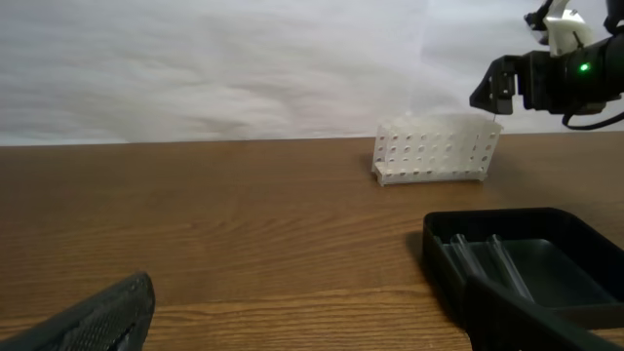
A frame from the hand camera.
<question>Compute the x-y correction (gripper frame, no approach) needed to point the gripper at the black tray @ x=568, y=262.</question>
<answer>right 28.2 cm and down 16.9 cm</answer>
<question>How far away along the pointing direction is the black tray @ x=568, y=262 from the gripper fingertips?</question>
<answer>approx. 21.8 cm</answer>
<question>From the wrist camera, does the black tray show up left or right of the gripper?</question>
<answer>right</answer>
